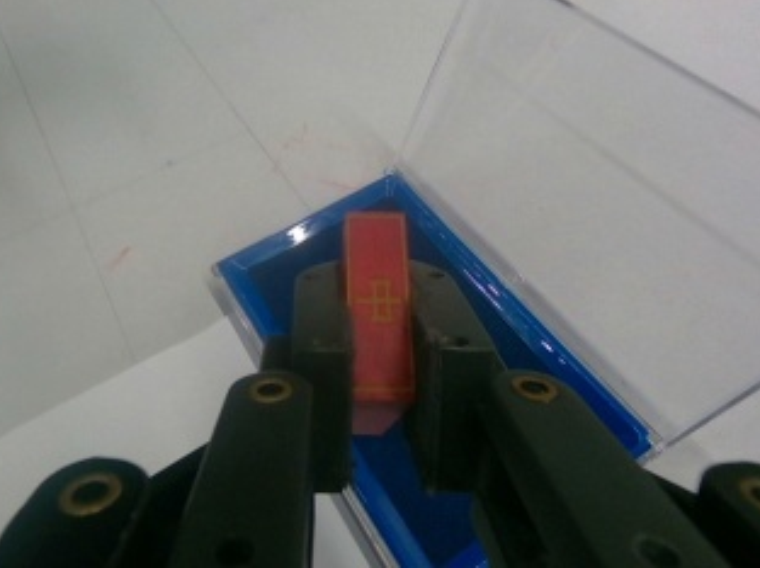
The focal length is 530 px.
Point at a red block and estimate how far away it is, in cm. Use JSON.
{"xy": [375, 229], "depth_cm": 10.0}
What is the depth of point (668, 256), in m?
0.206
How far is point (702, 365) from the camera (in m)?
0.182
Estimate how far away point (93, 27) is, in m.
0.323
